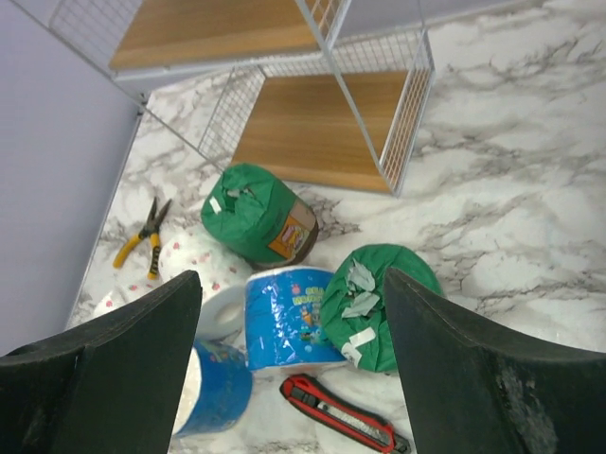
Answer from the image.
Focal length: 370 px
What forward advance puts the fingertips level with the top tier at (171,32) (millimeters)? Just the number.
325
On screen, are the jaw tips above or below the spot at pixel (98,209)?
below
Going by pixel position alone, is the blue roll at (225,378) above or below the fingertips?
below
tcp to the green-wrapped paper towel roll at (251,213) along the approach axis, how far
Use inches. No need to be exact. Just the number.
8
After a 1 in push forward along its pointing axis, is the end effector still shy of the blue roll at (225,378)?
yes
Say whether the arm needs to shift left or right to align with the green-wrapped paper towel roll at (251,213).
left
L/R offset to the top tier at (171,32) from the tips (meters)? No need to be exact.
0.13 left
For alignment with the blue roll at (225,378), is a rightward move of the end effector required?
no
